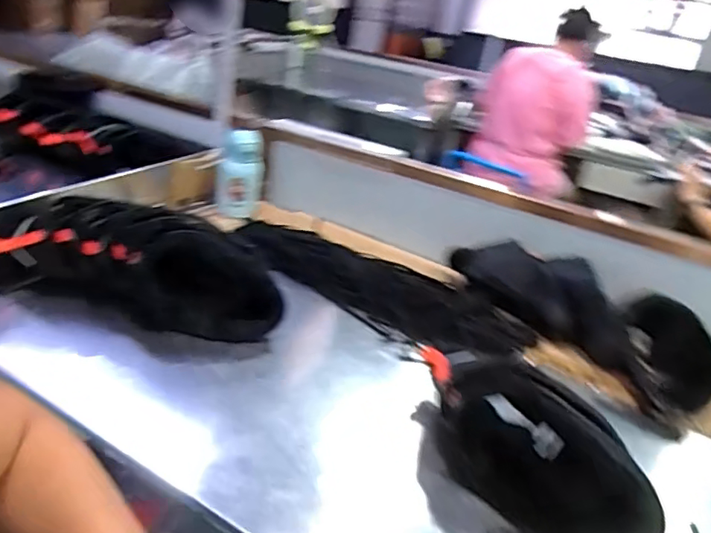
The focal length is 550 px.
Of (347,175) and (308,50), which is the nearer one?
(347,175)

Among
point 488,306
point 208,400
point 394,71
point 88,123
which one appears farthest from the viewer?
point 394,71

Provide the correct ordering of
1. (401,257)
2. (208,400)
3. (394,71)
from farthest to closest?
1. (394,71)
2. (401,257)
3. (208,400)

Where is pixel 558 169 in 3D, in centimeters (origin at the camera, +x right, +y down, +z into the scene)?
(77.0, -37.0, 215.2)

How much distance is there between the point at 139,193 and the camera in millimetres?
984

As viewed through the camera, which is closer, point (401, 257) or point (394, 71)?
point (401, 257)

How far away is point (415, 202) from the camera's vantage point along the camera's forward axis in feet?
3.948

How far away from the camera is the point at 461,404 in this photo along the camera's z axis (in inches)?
22.61

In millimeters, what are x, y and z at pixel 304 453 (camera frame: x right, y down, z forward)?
(-54, 200, 581)

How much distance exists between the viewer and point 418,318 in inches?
32.18

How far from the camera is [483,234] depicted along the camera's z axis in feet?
4.047

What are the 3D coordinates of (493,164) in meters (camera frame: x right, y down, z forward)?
(0.507, -0.377, 2.060)

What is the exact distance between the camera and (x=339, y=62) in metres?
2.753

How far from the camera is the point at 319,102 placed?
93.75 inches

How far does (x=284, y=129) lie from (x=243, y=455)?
2.324 ft

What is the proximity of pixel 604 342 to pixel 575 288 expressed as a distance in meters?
0.088

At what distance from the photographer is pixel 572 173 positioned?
7.216 feet

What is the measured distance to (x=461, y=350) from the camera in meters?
0.653

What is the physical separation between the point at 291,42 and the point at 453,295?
2.228 m

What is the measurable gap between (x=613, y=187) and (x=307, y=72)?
5.051 feet

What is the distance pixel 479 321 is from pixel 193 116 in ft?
2.529

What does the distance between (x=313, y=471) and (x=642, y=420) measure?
454 millimetres

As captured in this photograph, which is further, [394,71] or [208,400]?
[394,71]
